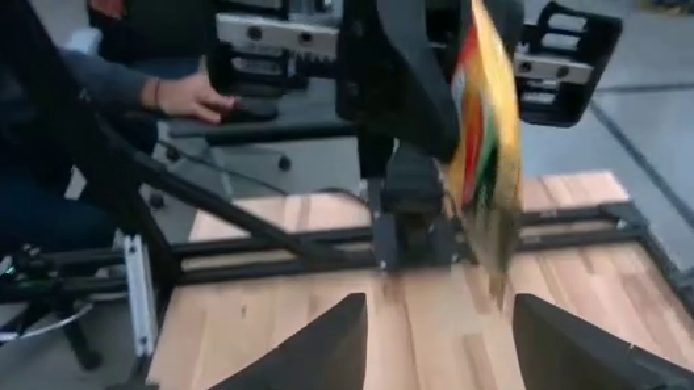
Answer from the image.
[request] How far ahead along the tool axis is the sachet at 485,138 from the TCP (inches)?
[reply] approximately 1.0in
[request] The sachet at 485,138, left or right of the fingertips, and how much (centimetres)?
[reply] 1.2cm to the right
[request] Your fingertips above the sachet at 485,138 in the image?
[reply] no
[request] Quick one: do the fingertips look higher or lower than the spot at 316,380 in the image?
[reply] higher
